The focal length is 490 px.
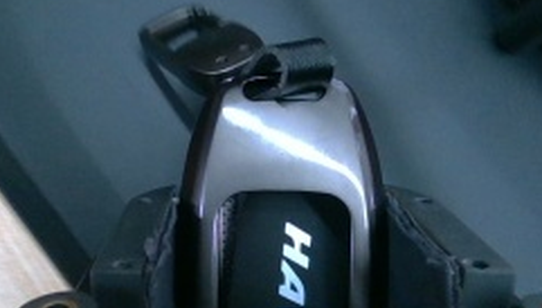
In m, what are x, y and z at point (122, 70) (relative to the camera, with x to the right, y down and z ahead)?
(-0.044, -0.024, 0.145)

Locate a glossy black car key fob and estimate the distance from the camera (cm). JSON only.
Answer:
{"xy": [282, 266], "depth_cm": 8.7}

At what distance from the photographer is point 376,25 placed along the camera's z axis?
0.156m

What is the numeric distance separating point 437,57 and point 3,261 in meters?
0.142

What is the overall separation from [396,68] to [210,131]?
0.083 m

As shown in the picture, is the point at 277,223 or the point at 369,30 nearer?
the point at 277,223

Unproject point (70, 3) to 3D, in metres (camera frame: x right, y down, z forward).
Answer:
(-0.060, -0.045, 0.146)

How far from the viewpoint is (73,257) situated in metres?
0.134

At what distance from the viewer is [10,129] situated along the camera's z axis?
0.138 m

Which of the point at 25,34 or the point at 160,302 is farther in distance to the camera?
the point at 25,34

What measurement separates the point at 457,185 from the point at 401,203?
67 mm

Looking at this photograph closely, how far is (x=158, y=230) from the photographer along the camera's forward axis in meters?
0.080

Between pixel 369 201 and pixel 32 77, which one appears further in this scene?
pixel 32 77

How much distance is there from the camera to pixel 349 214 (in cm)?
8.9

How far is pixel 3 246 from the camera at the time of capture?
13.2 centimetres

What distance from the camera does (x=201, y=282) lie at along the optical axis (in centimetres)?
8.7

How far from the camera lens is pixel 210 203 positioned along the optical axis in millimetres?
89

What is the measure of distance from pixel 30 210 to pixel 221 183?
0.249ft

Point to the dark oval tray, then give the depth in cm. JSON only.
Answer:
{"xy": [482, 154], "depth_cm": 15.3}
